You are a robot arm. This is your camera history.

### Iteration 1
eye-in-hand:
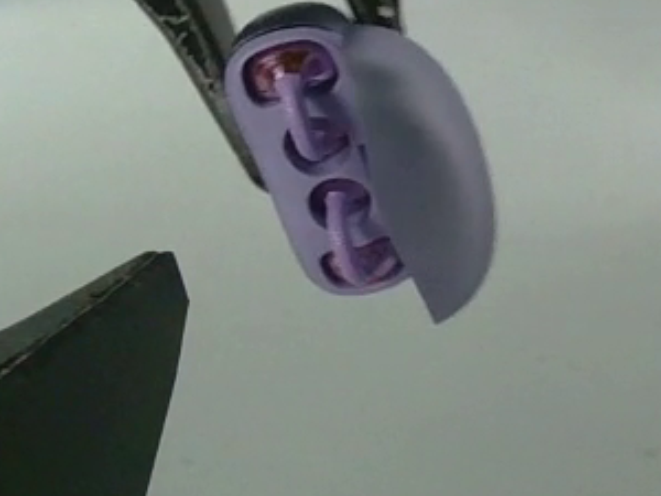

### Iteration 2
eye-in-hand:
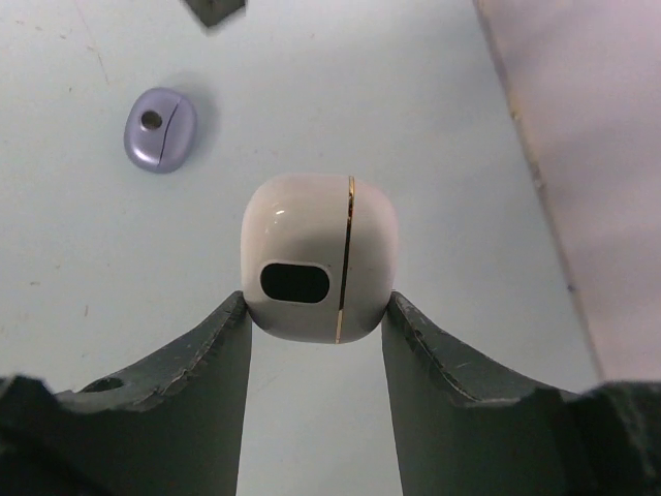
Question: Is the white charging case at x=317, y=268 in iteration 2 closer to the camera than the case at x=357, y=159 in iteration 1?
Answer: Yes

